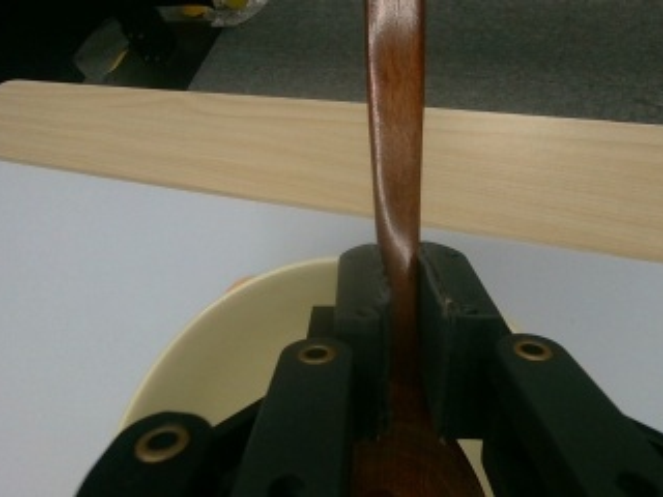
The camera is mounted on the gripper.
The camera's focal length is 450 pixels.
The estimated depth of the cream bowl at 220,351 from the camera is 0.141 m.
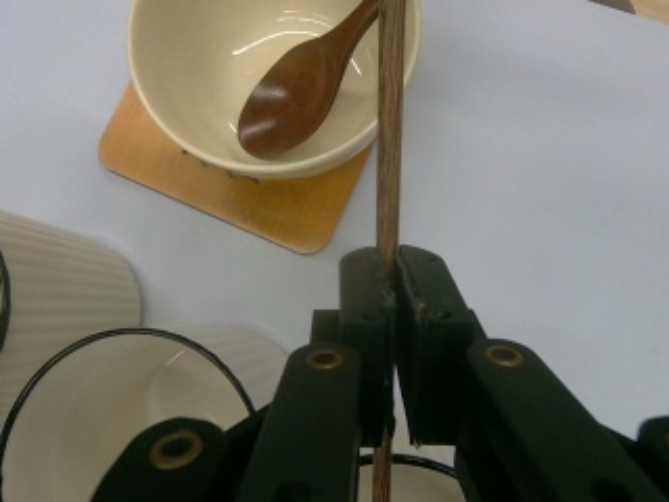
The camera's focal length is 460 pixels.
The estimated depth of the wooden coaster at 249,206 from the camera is 0.242 m.
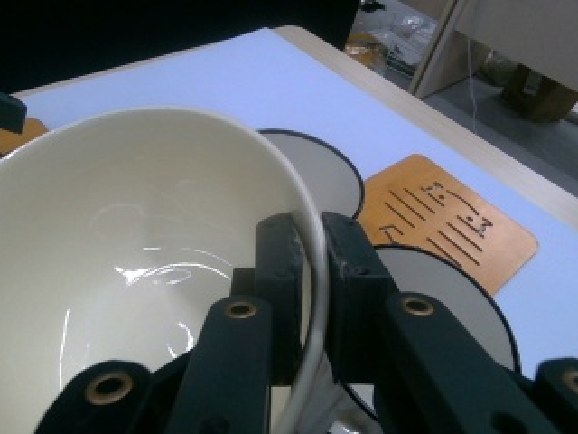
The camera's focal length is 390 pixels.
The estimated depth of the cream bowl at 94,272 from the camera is 0.163 m.
